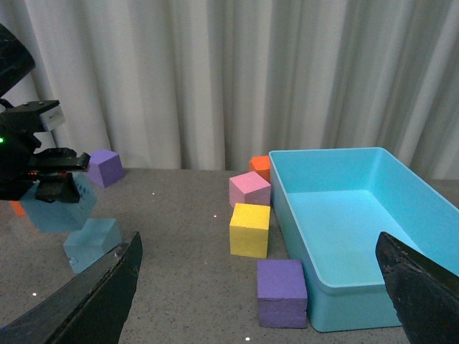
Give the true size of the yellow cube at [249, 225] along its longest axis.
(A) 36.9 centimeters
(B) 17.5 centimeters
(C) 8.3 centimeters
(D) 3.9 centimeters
(C)
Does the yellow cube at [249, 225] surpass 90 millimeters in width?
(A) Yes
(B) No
(B)
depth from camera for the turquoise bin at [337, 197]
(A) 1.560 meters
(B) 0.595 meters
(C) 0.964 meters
(B)
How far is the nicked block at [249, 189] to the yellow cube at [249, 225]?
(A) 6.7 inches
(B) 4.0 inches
(B)
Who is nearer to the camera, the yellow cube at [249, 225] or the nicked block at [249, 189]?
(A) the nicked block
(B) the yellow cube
(B)
